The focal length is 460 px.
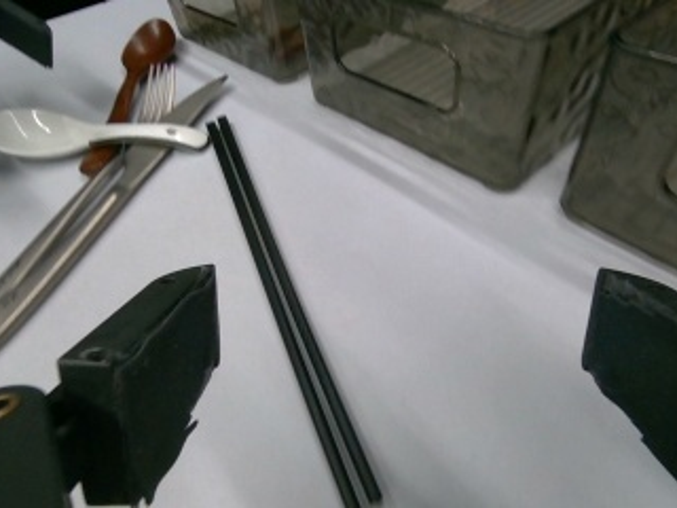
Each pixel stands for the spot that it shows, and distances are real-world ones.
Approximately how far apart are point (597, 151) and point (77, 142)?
0.280 metres

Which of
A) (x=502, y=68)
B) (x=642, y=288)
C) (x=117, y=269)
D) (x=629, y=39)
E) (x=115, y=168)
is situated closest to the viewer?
(x=642, y=288)

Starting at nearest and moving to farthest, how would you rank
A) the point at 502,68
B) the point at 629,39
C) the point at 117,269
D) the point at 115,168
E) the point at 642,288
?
the point at 642,288, the point at 629,39, the point at 502,68, the point at 117,269, the point at 115,168

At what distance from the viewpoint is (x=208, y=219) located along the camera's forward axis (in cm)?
23.4

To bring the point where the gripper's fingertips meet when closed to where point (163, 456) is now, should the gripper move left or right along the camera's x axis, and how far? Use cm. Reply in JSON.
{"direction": "left", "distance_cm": 4.0}

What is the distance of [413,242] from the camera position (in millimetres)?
205

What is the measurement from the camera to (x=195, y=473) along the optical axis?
15.0cm

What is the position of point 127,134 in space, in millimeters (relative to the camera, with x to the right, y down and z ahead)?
(-123, -70, 273)

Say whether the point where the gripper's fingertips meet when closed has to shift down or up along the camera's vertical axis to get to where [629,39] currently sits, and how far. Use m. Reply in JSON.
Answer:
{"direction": "up", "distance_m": 0.077}

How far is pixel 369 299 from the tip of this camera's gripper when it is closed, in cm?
7.6

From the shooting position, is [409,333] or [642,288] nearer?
[642,288]

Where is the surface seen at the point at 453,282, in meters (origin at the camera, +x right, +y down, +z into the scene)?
(0.047, 0.012, 0.187)

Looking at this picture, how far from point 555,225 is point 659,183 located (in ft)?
0.149

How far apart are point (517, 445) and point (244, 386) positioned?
9.5 cm

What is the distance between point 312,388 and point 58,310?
124 mm

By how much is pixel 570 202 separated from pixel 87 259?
22.5 centimetres

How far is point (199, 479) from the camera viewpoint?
14.9cm

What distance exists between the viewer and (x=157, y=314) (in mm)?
73

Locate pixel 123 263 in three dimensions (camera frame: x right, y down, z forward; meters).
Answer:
(-0.101, 0.005, 0.221)

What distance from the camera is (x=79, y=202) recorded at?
24.8 cm

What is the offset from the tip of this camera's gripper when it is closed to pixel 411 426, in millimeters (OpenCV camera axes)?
(11, 50, 38)

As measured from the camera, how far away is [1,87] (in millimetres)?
368

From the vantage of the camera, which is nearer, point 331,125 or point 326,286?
point 326,286

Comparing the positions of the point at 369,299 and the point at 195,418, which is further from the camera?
the point at 369,299

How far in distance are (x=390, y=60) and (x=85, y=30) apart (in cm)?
30.1

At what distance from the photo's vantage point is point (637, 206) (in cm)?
17.3

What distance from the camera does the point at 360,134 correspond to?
26.6cm
